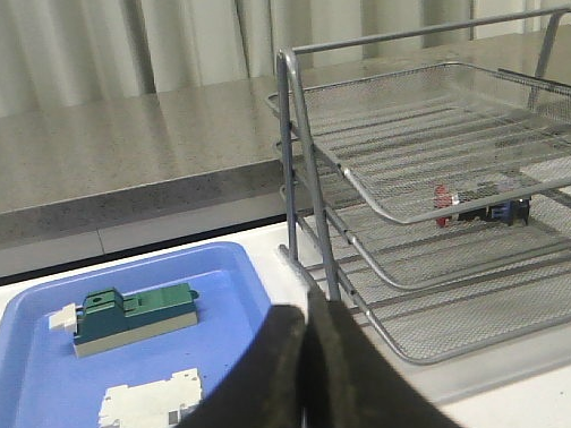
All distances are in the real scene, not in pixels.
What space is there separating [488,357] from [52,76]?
123.7 centimetres

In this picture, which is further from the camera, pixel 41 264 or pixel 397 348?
pixel 41 264

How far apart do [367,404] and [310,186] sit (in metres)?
0.412

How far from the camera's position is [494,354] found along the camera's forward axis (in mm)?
483

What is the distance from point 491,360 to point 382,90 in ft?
1.215

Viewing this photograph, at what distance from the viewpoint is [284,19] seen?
1.452 m

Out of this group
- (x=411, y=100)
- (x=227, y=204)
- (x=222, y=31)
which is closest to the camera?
(x=411, y=100)

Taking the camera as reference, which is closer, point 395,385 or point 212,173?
point 395,385

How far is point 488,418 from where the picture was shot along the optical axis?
1.382ft

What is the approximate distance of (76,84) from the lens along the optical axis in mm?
1388

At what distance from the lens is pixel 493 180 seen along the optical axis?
45.4cm

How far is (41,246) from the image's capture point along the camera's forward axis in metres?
0.719

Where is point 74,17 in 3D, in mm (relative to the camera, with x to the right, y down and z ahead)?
(-501, -467, 1348)

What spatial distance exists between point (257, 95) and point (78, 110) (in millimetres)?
418

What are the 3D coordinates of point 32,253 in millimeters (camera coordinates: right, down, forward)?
(-320, 49, 720)

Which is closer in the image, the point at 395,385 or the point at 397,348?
the point at 395,385

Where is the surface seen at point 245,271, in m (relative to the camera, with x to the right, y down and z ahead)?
(-0.044, 0.063, 0.618)

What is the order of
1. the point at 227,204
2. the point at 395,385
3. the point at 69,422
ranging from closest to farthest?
the point at 395,385, the point at 69,422, the point at 227,204

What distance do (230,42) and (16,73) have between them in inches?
20.05

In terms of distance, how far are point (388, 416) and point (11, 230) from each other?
71.7 cm

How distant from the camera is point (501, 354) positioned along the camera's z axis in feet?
1.580

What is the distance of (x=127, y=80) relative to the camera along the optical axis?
55.91 inches

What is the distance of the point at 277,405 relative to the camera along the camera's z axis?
7.8 cm
